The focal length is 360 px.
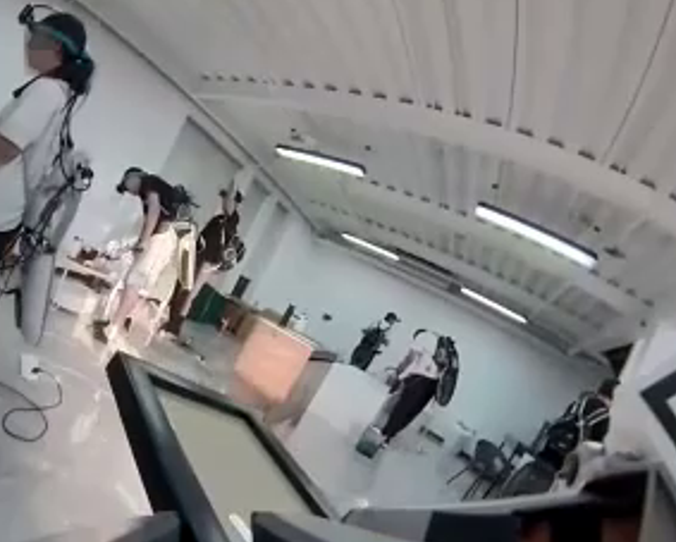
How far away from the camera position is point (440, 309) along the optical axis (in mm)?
6161

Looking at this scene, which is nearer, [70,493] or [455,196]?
[70,493]

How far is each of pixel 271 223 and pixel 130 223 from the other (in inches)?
90.53

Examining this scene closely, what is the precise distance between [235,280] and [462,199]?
11.206ft

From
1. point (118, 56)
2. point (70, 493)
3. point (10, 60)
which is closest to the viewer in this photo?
point (70, 493)

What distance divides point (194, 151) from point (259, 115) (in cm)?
108.6

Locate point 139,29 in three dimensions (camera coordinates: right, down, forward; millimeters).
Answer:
(-1941, -2794, 3318)

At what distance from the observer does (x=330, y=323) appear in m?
5.836

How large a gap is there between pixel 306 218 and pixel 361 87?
3.090 m

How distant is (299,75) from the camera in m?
3.576

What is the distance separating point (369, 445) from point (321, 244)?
3.521 m

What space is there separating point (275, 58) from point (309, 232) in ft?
10.403

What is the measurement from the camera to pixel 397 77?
10.084 ft

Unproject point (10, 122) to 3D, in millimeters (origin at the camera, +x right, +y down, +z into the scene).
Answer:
(-1029, -566, 866)

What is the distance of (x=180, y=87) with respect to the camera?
4.091 metres

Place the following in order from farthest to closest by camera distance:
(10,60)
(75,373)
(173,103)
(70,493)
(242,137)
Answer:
(242,137) > (173,103) > (10,60) > (75,373) > (70,493)

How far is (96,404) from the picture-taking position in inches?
60.94

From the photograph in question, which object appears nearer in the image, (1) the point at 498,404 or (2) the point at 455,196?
(2) the point at 455,196

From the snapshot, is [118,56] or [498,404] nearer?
[118,56]

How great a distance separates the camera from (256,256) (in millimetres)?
5741

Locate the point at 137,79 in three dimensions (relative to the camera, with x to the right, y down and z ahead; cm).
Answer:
(-219.2, -240.1, 370.3)

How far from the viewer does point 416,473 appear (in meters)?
3.878

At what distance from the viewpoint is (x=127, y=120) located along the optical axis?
12.380 feet
